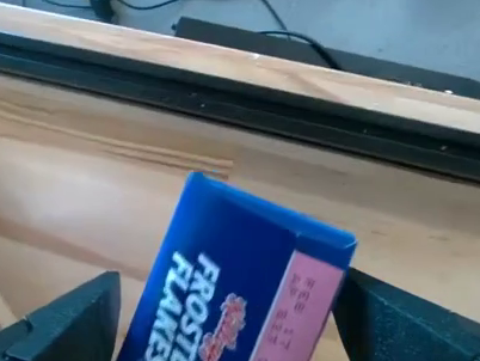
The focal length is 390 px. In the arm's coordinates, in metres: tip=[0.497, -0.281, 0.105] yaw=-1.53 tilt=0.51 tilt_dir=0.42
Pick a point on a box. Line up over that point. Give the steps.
Box: pixel (251, 263)
Spot straight below the gripper: (228, 282)
Offset right in the picture ≈ 0.007 m
Offset up in the picture ≈ 0.006 m
Picture right, in the arm's axes = (cos(yaw), sin(yaw)) = (cos(-1.53), sin(-1.53)) = (0.041, -0.999)
Picture up, in the arm's axes = (-sin(yaw), cos(yaw)) = (0.999, 0.041)
Move = offset right × picture right + offset up × picture up = 0.007 × (0.041, -0.999) + 0.006 × (0.999, 0.041) = (0.006, -0.007) m
Target = tip + move = (0.497, -0.281) + (0.006, -0.007) = (0.503, -0.288) m
Length of the move = √(0.006² + (-0.007)²) = 0.009 m
Lined up already (within 0.02 m)? 0.009 < 0.02, so yes
